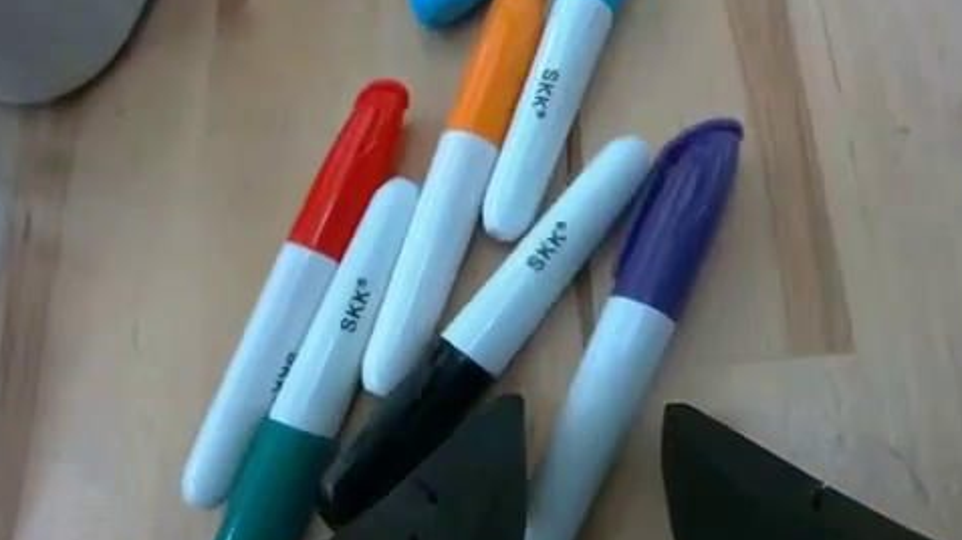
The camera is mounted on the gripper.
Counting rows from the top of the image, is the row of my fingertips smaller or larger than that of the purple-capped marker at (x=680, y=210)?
The row number is larger for the fingertips.
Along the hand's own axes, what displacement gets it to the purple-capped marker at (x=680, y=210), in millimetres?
It's 13 millimetres to the right, 35 millimetres up and 12 millimetres forward.
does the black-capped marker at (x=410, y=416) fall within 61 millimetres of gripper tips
yes
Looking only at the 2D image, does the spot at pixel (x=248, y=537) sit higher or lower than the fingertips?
In the 2D image, the spot at pixel (x=248, y=537) appears lower than the fingertips.
